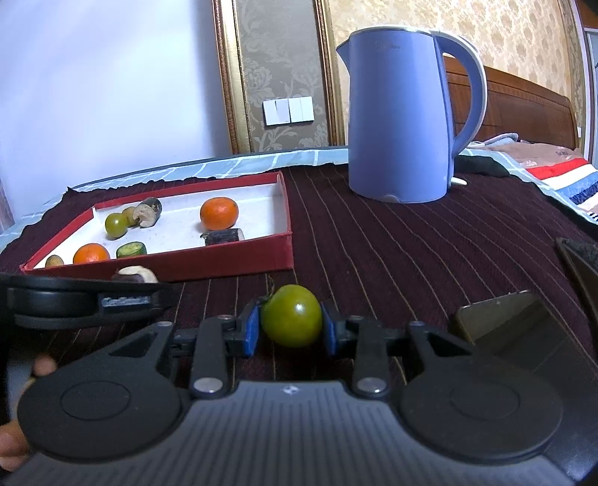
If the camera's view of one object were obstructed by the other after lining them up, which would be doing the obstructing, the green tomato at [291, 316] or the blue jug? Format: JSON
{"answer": "the green tomato"}
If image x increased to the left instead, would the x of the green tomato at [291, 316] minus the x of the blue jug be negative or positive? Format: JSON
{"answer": "positive"}
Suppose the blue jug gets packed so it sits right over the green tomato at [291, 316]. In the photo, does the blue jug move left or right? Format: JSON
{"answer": "left"}
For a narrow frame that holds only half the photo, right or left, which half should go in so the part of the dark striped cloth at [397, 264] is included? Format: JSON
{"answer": "right"}
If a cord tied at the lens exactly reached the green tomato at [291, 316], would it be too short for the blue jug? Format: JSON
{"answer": "yes"}
